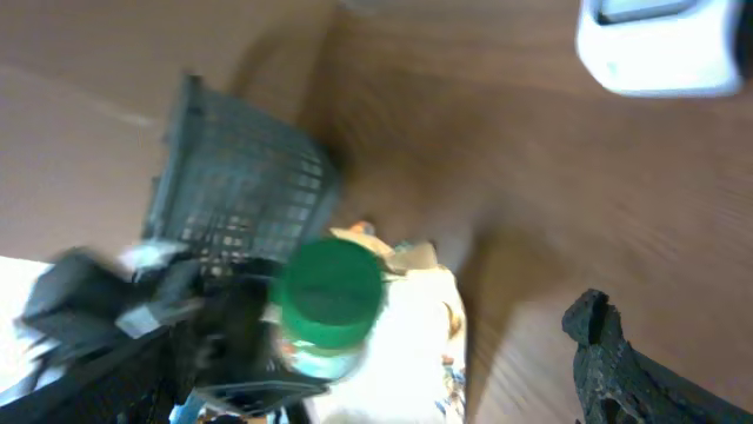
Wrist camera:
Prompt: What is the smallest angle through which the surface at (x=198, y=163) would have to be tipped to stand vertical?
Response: approximately 12°

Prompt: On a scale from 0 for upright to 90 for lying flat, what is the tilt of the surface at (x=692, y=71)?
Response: approximately 4°

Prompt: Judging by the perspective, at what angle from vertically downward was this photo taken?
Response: approximately 57°

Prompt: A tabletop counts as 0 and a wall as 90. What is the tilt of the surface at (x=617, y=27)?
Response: approximately 13°

